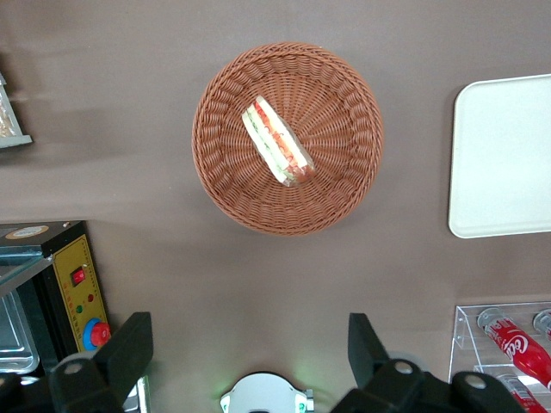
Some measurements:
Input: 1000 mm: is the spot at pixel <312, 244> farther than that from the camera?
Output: No
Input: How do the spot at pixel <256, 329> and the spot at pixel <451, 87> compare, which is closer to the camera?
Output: The spot at pixel <451, 87>
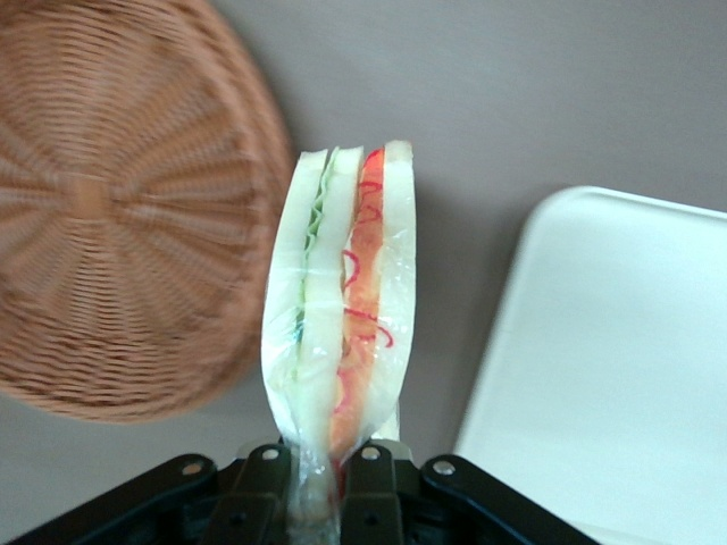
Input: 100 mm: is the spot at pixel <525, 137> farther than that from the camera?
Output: Yes
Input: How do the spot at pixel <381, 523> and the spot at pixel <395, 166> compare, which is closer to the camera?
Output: The spot at pixel <381, 523>
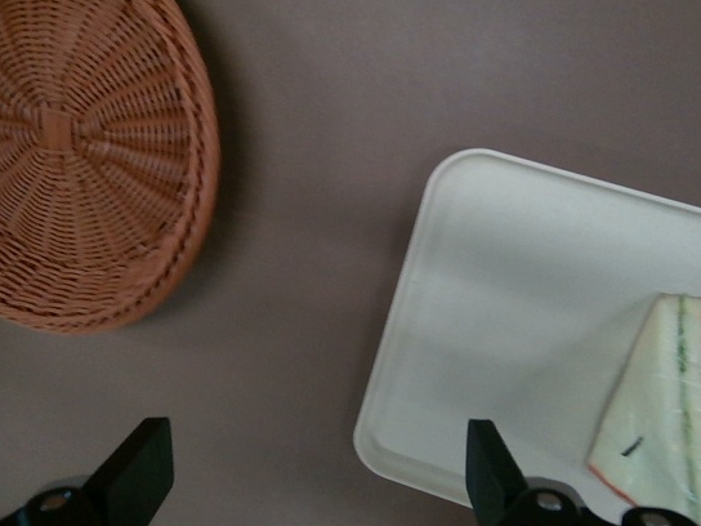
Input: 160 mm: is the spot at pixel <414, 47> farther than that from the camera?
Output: Yes
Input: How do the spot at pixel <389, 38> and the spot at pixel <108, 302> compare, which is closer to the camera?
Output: The spot at pixel <389, 38>
